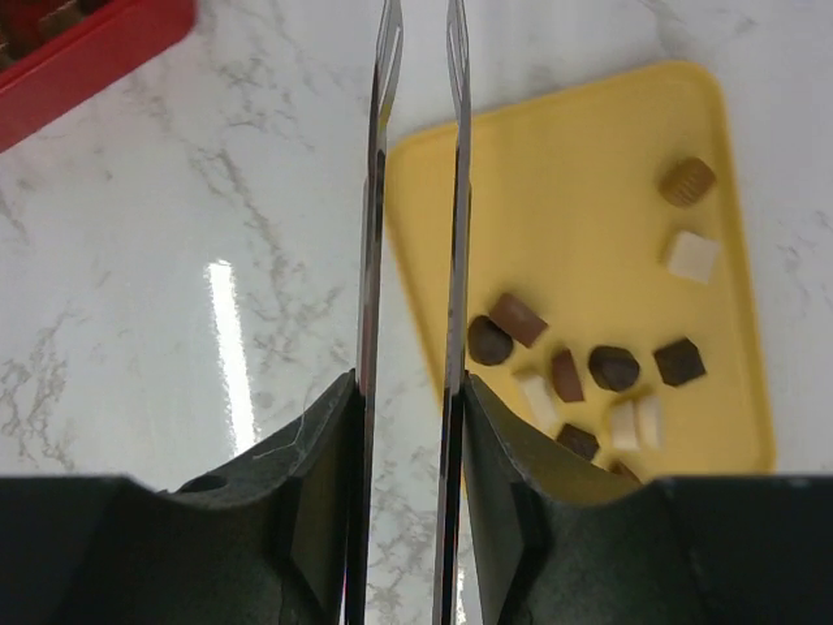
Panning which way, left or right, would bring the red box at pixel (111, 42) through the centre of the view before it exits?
left

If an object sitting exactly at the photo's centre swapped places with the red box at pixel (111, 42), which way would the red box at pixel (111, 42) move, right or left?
right

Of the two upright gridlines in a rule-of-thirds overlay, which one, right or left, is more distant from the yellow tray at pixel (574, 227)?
left

